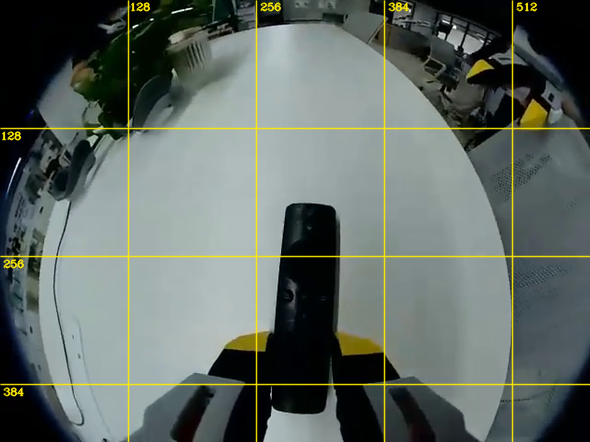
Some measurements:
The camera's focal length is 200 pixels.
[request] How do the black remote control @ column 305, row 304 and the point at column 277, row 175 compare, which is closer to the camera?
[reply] black remote control @ column 305, row 304
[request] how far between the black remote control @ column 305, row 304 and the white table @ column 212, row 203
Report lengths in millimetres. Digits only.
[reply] 118
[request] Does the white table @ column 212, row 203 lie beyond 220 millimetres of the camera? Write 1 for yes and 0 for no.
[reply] 0
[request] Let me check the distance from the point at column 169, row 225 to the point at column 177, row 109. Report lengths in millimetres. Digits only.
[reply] 248
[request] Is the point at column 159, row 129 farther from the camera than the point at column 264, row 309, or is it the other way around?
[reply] point at column 159, row 129
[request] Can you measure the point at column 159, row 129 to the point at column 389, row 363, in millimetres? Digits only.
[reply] 387
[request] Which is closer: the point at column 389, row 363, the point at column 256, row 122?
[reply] point at column 389, row 363
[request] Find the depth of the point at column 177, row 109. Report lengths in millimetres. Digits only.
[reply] 230
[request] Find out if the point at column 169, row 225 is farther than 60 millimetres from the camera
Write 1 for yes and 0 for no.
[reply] 1
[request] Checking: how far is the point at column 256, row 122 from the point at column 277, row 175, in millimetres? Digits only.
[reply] 92
